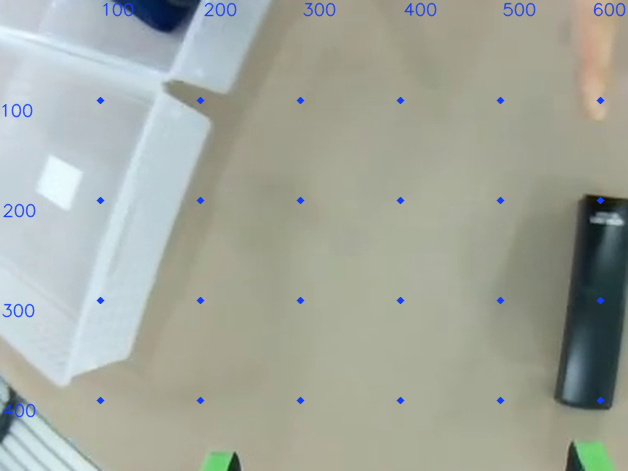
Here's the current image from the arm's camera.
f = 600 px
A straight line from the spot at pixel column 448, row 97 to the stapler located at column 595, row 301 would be 156 millimetres long.
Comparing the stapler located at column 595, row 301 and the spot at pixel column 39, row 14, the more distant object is the spot at pixel column 39, row 14.
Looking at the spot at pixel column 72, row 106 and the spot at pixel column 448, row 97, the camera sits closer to the spot at pixel column 448, row 97.
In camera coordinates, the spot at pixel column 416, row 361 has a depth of 355 millimetres.
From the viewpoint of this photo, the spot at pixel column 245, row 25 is 406 millimetres away.
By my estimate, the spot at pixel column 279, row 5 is 417 millimetres from the camera.
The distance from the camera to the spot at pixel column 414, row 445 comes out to 352 millimetres.
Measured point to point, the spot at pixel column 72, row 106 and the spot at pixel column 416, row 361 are 367 millimetres apart.
